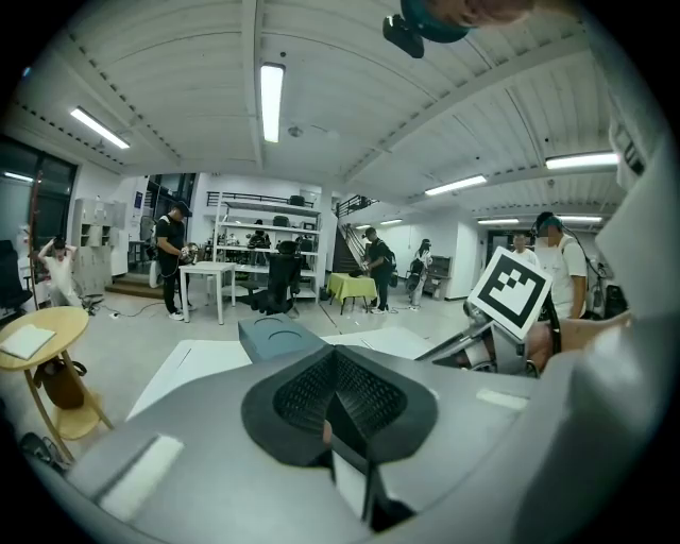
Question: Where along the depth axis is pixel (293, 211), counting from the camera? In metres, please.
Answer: 3.04

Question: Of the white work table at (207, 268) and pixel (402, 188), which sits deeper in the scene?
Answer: pixel (402, 188)

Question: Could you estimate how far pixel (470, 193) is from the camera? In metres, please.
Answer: 2.97

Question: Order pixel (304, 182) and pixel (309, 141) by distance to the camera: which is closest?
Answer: pixel (309, 141)

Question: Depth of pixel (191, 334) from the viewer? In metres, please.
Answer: 1.44

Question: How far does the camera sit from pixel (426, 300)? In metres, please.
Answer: 4.02

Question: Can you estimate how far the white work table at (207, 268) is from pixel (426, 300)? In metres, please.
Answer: 4.81

